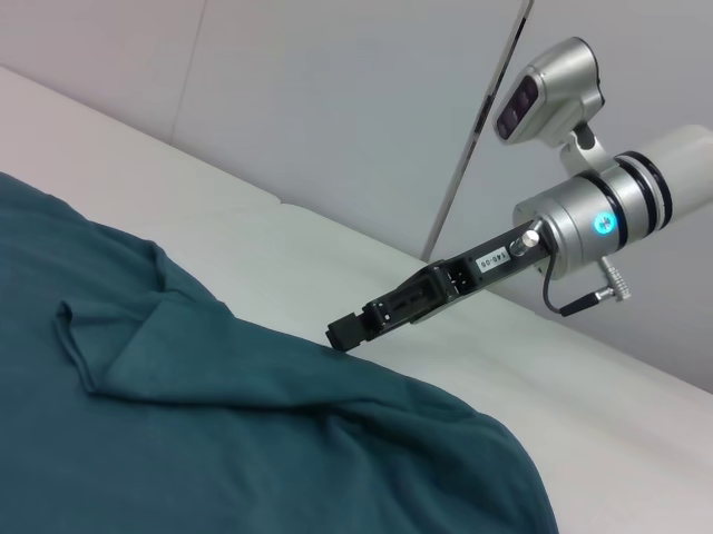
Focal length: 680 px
Measured from the camera, the closer of pixel (x=445, y=228) and the shirt at (x=222, y=445) is the shirt at (x=222, y=445).
The pale wall at (x=335, y=100) lies at roughly 0.801 m from the camera.
Measured in 3D, the distance from pixel (x=303, y=137) to the pale wall at (x=335, y=100) is 0.061 m.
Pixel (x=340, y=362) appears at a camera distance of 0.420 m.
